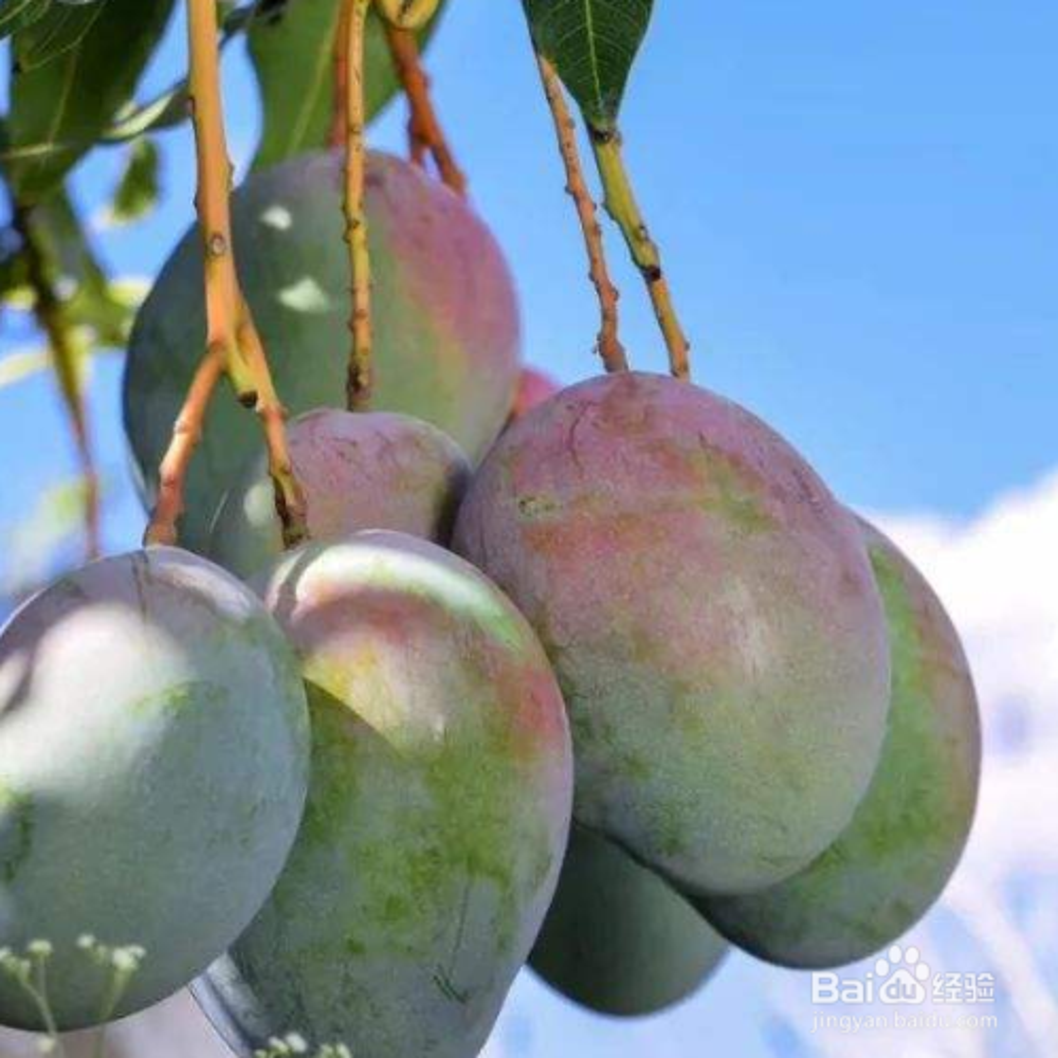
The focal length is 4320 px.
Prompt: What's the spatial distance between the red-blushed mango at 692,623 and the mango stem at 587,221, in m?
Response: 0.142 meters.

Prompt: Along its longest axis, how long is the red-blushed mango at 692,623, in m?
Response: 0.117 meters.

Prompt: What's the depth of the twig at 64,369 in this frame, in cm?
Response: 134.2 centimeters.

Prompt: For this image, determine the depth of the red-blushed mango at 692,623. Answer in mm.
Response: 945 millimeters.

